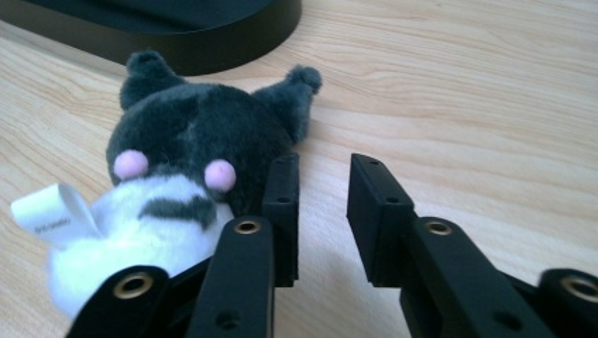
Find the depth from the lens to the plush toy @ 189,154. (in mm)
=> 104 mm
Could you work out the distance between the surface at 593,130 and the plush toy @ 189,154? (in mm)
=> 200 mm
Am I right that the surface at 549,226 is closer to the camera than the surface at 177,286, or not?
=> no
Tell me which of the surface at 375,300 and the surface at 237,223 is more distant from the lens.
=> the surface at 375,300
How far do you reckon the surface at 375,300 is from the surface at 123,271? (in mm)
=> 91 mm
